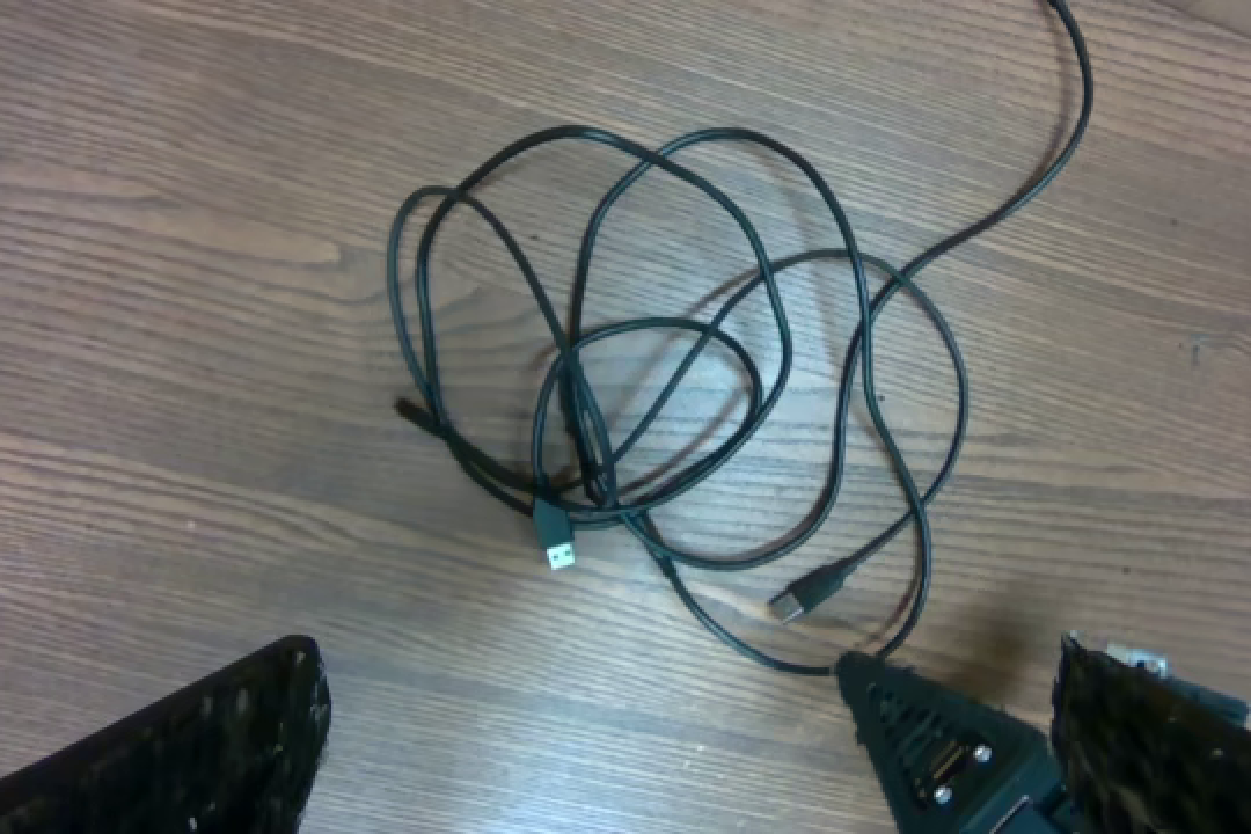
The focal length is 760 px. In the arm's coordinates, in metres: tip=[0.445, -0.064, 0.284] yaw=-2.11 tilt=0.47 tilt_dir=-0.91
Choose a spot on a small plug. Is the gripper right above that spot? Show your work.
Small plug: pixel (552, 522)
Where the gripper would land: (596, 471)
Gap right in the picture ≈ -0.021 m
Gap up in the picture ≈ -0.022 m
Picture right, in the arm's axes = (cos(yaw), sin(yaw)) = (cos(-2.11), sin(-2.11)) = (-0.513, -0.858)
Picture up, in the arm's axes = (-sin(yaw), cos(yaw)) = (0.858, -0.513)
Move = gap right · picture right + gap up · picture up = -0.021 · (-0.513, -0.858) + (-0.022) · (0.858, -0.513) = (-0.008, 0.029) m
Goal = tip + move = (0.445, -0.064) + (-0.008, 0.029) = (0.437, -0.035) m
Length of the move = √((-0.008)² + 0.029²) = 0.030 m
Lined up (within 0.02 m)? 0.030 ≥ 0.02, so no
